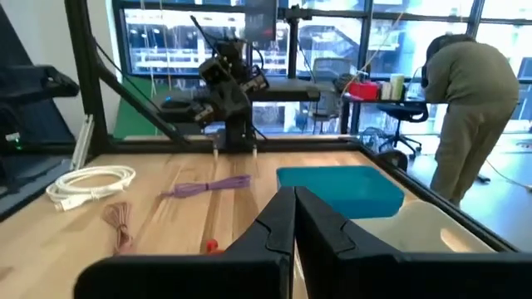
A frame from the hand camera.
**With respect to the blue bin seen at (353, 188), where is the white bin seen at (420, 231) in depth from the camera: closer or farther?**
closer

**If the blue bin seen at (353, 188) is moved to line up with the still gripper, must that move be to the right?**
No.

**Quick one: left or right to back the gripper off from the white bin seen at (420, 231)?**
left

